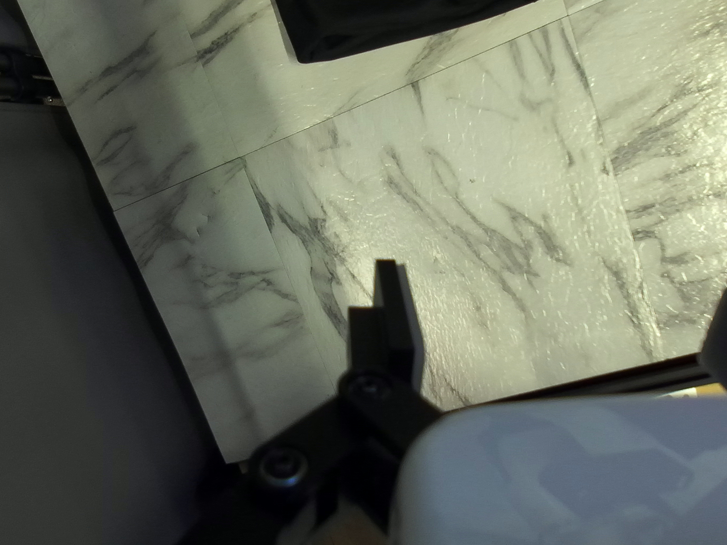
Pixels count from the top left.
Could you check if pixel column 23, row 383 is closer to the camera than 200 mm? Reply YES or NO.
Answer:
NO
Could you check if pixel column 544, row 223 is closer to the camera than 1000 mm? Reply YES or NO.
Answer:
YES
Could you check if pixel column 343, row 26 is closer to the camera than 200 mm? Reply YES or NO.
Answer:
NO
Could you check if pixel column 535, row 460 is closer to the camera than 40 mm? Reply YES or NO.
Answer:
NO
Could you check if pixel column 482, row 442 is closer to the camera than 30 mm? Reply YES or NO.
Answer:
NO
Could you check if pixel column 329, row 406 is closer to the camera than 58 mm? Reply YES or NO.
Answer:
NO
